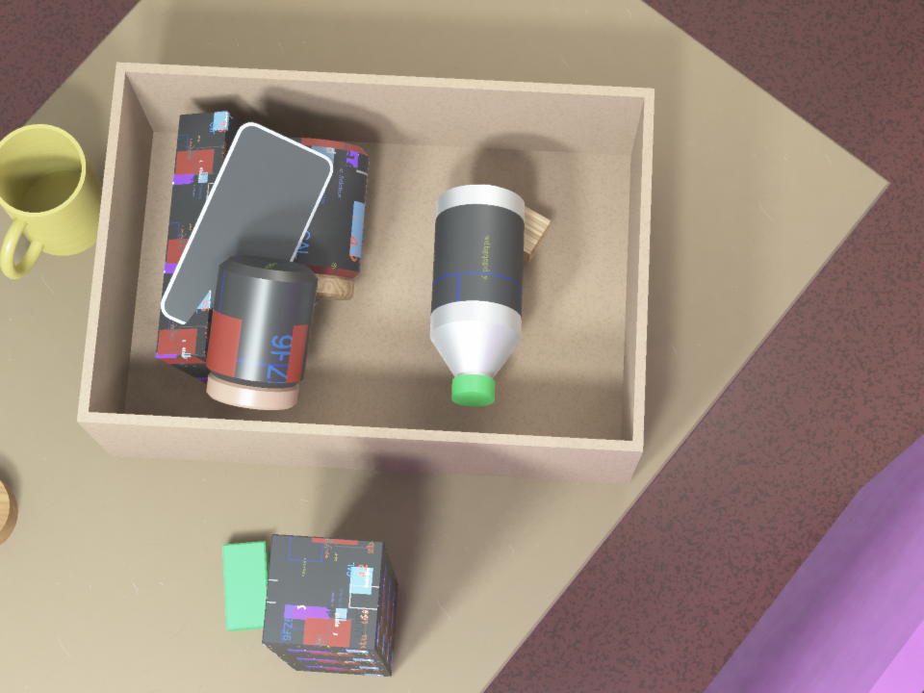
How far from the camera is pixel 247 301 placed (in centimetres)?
121.4

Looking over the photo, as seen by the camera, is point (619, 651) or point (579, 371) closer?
point (579, 371)

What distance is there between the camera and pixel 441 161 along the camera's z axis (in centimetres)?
140.5

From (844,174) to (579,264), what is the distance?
215mm

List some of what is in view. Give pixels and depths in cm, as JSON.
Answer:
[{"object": "phone", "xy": [248, 213], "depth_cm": 127.6}, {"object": "jar", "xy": [260, 332], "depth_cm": 121.7}]

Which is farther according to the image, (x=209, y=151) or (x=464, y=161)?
(x=464, y=161)

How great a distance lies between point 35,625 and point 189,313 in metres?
0.257

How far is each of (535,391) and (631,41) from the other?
0.290 m

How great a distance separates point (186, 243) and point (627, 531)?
977 mm

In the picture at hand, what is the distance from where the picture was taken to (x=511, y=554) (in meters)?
1.333

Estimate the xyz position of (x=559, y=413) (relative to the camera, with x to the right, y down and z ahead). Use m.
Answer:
(0.072, 0.049, 1.356)

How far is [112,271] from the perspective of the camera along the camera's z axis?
129.1cm

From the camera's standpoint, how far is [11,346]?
137.5 cm

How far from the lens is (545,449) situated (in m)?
1.242

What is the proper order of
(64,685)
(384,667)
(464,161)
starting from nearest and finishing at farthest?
1. (384,667)
2. (64,685)
3. (464,161)

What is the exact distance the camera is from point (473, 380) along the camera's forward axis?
1.273 m

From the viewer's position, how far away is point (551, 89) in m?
1.294

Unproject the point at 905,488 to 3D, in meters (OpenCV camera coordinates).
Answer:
(0.380, 0.122, 1.578)
